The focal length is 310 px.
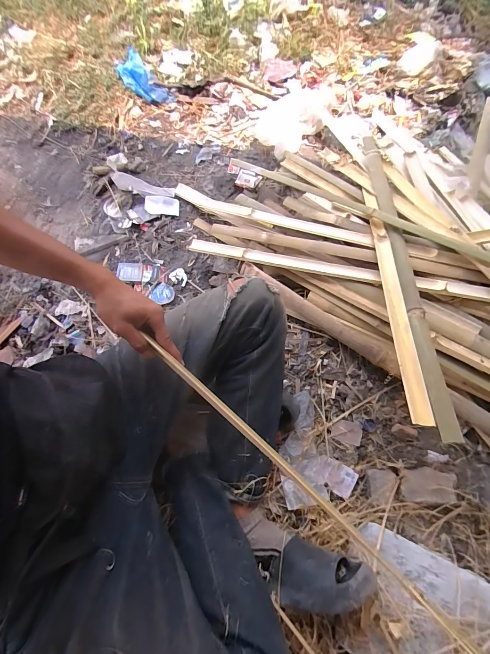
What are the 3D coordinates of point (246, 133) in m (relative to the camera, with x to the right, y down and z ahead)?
(0.004, -0.677, 1.094)

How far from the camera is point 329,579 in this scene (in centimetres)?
48.4

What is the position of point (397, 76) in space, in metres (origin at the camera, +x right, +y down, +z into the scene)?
(0.579, -0.947, 1.180)

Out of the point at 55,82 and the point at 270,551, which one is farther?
the point at 55,82

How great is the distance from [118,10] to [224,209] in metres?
1.129

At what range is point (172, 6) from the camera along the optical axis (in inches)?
49.74

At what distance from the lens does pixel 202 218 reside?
955 mm

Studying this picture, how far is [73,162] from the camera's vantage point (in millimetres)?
1005

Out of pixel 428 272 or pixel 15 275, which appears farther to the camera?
pixel 15 275

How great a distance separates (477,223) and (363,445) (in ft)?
2.238

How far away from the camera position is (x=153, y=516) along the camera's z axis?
0.453 metres

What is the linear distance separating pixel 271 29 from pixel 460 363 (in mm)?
1420

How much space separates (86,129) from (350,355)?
1125 mm

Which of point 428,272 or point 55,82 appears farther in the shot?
point 55,82

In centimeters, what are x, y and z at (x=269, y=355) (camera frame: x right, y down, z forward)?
(4.5, 5.3, 57.8)

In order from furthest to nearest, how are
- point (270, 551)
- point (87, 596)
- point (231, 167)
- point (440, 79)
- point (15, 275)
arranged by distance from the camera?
point (440, 79) → point (231, 167) → point (15, 275) → point (270, 551) → point (87, 596)

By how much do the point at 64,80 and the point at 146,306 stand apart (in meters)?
1.162

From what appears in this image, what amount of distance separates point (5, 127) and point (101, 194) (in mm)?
456

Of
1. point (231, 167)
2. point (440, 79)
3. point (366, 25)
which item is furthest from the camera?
point (366, 25)

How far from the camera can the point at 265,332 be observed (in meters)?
0.566

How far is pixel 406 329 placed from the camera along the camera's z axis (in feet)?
1.983

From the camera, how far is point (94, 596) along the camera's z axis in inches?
15.43

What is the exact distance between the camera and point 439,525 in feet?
2.099
